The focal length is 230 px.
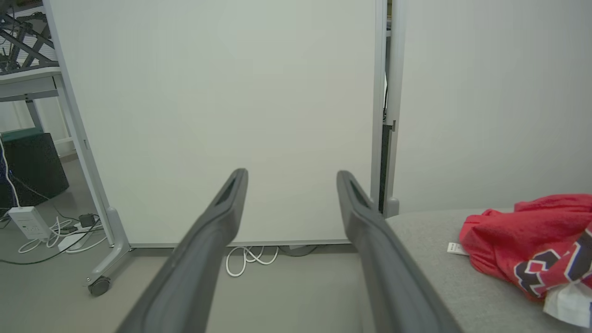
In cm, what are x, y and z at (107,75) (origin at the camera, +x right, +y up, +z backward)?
(-58.7, 28.5, -68.8)

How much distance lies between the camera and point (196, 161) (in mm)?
763

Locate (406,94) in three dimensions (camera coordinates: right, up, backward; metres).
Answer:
(0.324, 0.207, -0.650)

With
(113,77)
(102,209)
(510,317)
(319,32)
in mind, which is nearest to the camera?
(510,317)

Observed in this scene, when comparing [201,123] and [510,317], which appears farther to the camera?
[201,123]

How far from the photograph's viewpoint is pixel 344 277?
0.762m

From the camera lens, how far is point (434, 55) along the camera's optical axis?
23.99 inches

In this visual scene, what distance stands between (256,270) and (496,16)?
1.058 m

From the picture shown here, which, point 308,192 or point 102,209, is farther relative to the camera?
point 102,209

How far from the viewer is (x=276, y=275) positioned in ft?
2.605

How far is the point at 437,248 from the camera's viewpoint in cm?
36.1

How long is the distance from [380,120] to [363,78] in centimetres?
13.4

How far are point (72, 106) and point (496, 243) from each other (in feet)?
3.741

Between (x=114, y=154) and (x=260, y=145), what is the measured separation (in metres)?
0.521

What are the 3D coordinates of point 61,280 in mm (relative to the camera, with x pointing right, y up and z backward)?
(-903, -448, -828)

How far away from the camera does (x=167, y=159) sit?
76.8 centimetres

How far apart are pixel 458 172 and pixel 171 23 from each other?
98.0 centimetres

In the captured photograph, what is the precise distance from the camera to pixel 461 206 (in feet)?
2.472

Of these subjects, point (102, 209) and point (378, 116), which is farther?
point (102, 209)

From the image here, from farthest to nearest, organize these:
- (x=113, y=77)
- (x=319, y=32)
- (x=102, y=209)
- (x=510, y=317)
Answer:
(x=102, y=209), (x=113, y=77), (x=319, y=32), (x=510, y=317)

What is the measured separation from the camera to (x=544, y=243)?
0.245m

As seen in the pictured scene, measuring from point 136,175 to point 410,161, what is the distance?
934mm

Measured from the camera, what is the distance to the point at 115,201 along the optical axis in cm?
84.0
